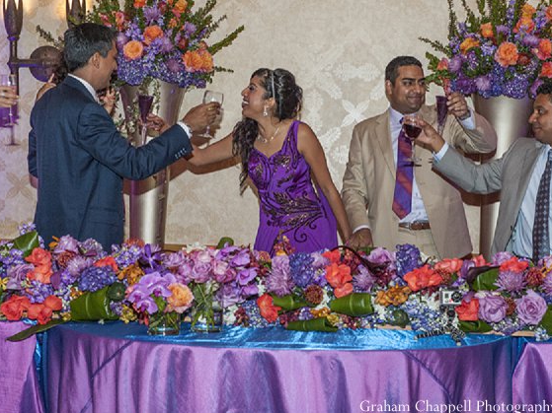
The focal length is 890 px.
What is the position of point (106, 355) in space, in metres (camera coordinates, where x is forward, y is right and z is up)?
(2.77, -0.53, -0.47)

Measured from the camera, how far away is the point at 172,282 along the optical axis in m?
2.78

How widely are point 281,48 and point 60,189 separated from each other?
2.80 meters

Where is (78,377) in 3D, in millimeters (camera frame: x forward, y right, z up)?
(2867, -639, -553)

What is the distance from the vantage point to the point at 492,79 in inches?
194

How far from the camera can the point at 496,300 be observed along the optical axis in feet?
9.05

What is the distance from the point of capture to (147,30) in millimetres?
4921

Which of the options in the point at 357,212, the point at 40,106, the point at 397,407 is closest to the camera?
the point at 397,407

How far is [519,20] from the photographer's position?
4.89 m

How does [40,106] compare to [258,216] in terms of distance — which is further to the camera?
[258,216]

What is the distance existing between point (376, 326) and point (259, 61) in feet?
11.7

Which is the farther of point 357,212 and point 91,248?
point 357,212

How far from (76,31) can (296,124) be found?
1.34 m

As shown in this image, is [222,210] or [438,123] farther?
[222,210]

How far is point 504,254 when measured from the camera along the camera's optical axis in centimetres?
299

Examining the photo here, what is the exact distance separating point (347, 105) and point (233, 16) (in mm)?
1006

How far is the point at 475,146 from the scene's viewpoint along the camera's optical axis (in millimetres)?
4710

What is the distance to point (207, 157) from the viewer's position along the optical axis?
477 cm

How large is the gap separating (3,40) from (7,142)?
2.39ft

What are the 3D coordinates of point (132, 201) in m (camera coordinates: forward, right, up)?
(5.29, -0.85, 0.03)

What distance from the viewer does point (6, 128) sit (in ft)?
20.7

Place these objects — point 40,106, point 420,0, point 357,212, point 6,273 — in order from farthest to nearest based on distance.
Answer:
point 420,0, point 357,212, point 40,106, point 6,273

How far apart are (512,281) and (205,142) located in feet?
11.8
